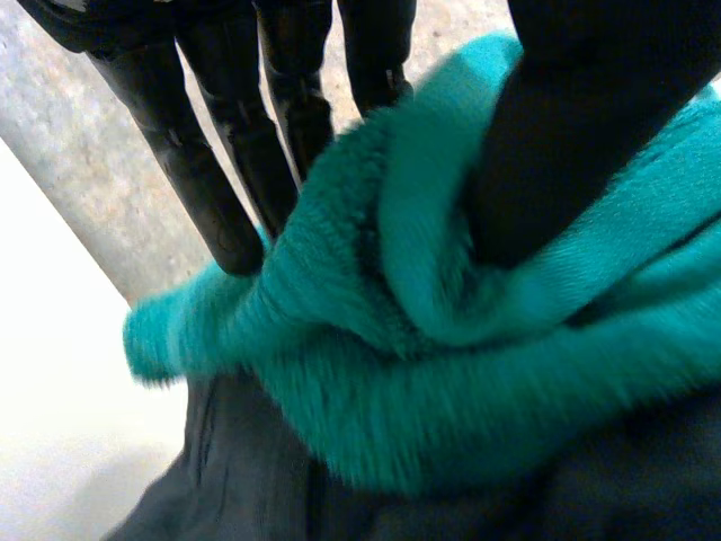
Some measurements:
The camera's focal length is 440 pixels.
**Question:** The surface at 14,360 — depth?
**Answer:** ~27.3 cm

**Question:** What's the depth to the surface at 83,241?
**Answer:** ~42.8 cm

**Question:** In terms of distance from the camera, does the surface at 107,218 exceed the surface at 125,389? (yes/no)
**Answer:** yes

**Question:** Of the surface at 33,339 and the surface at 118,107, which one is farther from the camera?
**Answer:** the surface at 118,107

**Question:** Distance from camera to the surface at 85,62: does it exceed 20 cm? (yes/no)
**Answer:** yes

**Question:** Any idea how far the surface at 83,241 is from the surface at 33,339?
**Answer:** ~15.8 cm

